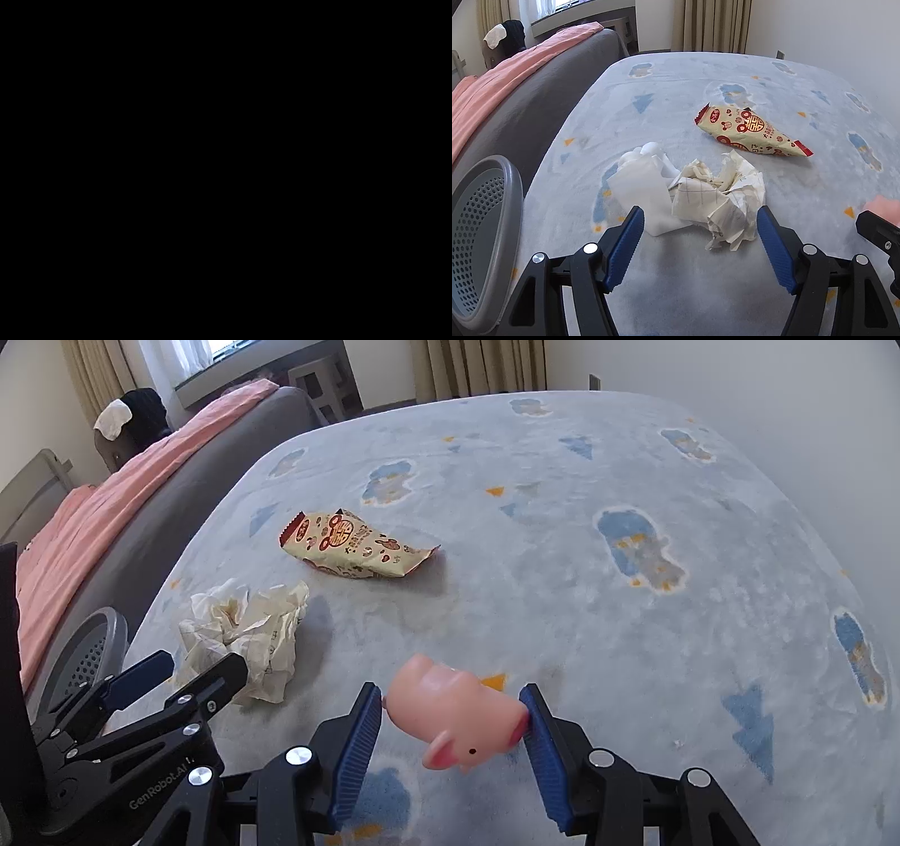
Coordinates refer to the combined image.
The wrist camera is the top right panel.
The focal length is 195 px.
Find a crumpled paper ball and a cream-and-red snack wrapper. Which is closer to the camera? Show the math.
Crumpled paper ball: at (724, 198), depth ≈ 10.7 cm
Cream-and-red snack wrapper: at (753, 131), depth ≈ 19.4 cm
Comparison: 10.7 < 19.4
Answer: crumpled paper ball
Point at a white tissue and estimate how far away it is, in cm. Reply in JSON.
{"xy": [642, 182], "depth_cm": 13.7}
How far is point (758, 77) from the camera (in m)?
0.354
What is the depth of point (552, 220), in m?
0.138
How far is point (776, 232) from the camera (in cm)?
8.6
